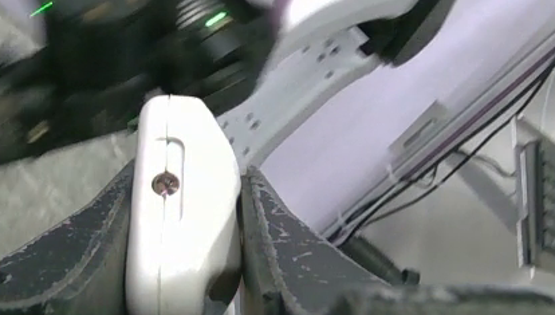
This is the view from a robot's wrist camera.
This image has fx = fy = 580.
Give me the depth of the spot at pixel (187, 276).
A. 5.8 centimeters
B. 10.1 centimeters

B

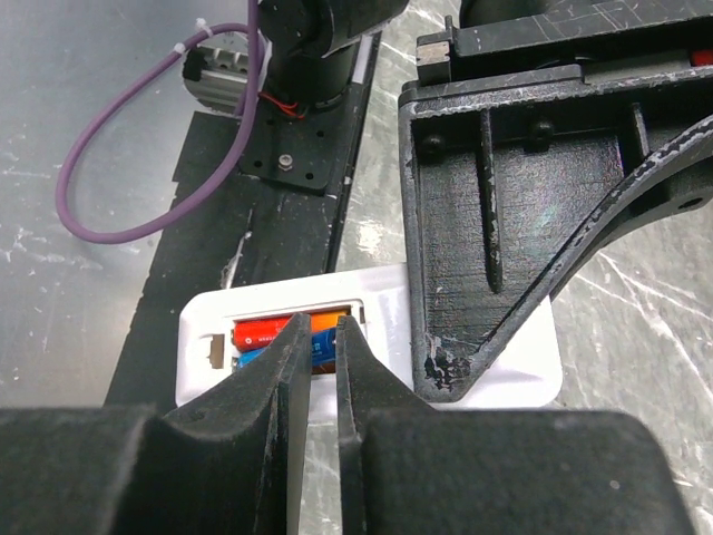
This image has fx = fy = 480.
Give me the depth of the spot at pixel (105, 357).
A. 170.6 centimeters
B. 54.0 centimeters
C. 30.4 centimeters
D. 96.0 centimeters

C

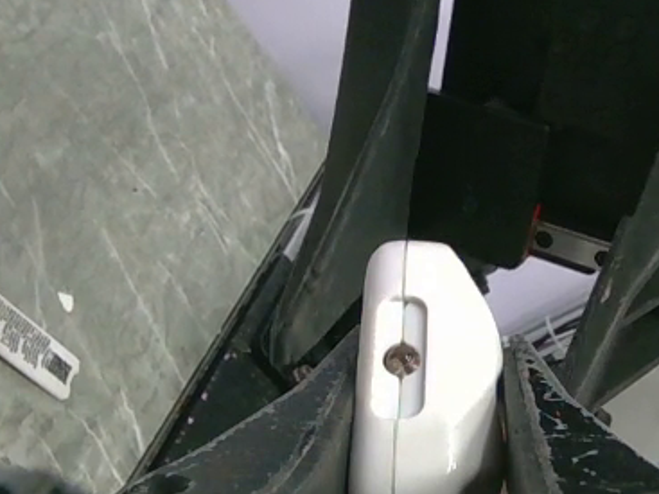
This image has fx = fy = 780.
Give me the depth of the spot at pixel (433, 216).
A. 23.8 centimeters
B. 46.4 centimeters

A

